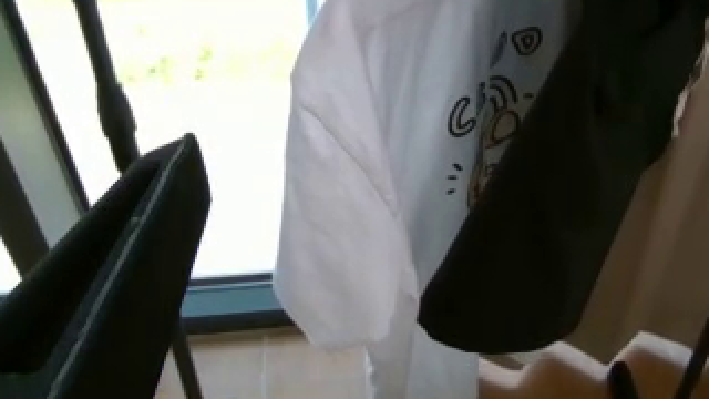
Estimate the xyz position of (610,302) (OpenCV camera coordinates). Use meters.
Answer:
(0.488, 0.196, 1.328)

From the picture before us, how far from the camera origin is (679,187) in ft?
3.684

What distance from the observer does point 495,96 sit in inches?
26.53

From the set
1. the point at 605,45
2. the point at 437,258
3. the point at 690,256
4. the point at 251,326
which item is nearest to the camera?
the point at 605,45

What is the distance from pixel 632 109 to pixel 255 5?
712 millimetres

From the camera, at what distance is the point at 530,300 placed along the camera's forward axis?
0.741m

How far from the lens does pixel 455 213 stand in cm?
72.7

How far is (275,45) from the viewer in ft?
3.948

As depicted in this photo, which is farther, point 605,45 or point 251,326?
point 251,326

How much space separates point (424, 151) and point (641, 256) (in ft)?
2.478

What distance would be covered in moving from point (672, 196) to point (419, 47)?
739 mm

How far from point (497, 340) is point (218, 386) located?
34.89 inches

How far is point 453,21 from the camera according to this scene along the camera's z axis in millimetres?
588

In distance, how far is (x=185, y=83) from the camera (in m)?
1.273

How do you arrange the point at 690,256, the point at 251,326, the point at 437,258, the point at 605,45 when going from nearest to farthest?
the point at 605,45 → the point at 437,258 → the point at 690,256 → the point at 251,326

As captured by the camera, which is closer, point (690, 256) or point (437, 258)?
point (437, 258)

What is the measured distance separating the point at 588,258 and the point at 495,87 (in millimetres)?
209

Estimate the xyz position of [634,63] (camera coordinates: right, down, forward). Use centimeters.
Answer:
(24.8, -12.1, 60.9)

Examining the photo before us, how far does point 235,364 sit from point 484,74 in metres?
1.086

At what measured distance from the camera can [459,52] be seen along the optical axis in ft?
2.005

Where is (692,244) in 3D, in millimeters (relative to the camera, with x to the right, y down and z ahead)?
(583, 78, 1186)

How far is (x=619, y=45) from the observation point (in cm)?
60.2
